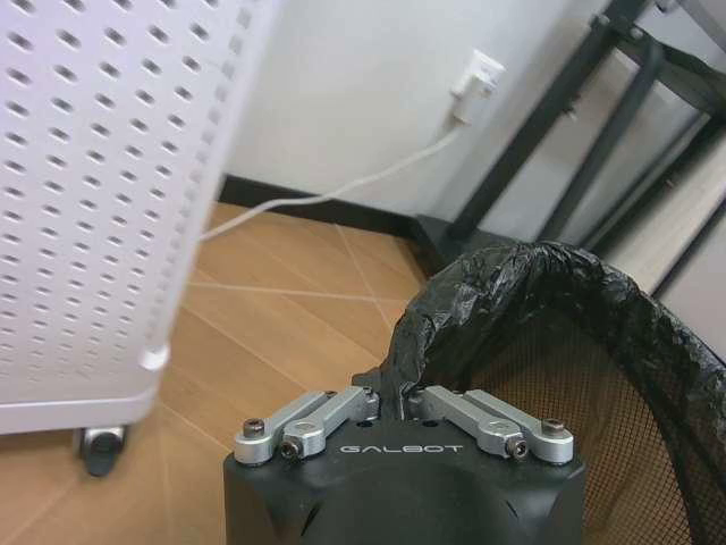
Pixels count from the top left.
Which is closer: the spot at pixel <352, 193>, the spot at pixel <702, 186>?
spot at pixel <352, 193>
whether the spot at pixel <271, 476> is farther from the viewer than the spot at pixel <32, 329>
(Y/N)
N.
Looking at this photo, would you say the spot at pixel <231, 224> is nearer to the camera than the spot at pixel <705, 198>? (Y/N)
Y.
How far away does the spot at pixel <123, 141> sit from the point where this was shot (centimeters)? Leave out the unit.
24.0
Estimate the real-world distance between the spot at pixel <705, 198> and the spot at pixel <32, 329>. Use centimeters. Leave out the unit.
150.0
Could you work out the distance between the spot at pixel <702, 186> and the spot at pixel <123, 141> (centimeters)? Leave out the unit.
141.5
